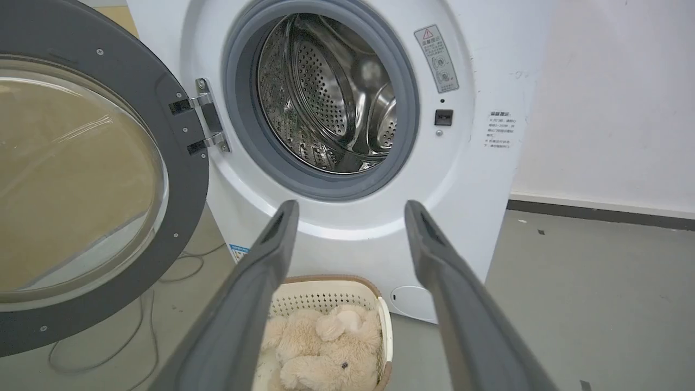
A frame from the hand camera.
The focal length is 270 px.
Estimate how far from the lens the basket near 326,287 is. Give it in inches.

22.2 inches

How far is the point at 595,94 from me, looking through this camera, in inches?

25.9 inches

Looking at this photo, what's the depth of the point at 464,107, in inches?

13.4 inches

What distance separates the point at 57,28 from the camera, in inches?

11.5 inches

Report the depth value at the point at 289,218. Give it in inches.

4.0 inches

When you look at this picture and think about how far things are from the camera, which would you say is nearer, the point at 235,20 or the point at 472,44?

the point at 472,44

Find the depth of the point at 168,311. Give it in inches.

27.9 inches

